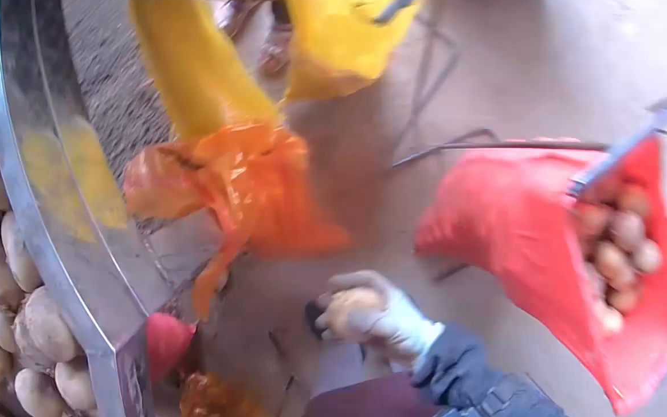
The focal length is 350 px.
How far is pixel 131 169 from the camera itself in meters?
0.590

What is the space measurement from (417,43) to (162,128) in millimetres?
775

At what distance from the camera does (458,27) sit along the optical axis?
2.859 feet

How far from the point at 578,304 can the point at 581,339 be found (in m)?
0.054

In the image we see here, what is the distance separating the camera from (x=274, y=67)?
92.2 cm

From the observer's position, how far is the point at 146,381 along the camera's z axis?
0.688 ft

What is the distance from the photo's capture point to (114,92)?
0.930 meters

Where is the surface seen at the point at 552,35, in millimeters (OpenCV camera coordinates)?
(717, -597, 909)

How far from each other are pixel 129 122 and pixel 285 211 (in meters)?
0.667

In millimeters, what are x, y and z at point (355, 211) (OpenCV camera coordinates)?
(60, 9, 979)

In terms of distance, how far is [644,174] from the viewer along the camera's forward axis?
36.4cm

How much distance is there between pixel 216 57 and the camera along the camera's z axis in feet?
1.930

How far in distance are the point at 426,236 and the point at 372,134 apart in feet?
1.023

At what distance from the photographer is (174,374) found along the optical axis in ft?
3.566

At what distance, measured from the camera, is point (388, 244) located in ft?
3.246

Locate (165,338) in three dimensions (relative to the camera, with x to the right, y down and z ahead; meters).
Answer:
(-0.509, 0.375, 0.905)
